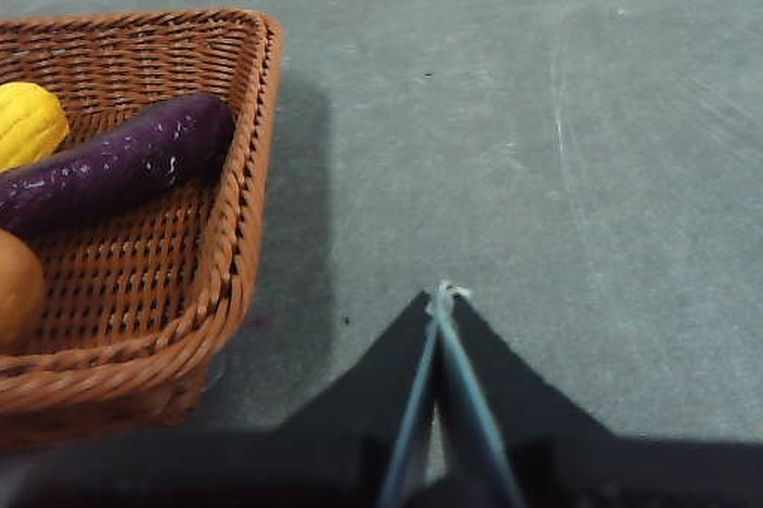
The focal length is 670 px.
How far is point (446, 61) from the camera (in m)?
0.511
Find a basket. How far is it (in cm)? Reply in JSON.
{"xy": [147, 282], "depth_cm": 28.9}
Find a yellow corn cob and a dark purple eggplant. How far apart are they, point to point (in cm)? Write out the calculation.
Yellow corn cob: pixel (12, 127), depth ≈ 32.0 cm
Dark purple eggplant: pixel (177, 140), depth ≈ 31.7 cm
Gap across the image ≈ 7.9 cm
Depth gap = 32.0 − 31.7 = 0.3 cm
Straight-line distance = √(gap across the image² + depth gap²) = √(7.9² + 0.3²) = 7.9 cm
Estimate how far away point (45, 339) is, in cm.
26.3
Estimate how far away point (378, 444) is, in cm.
6.8
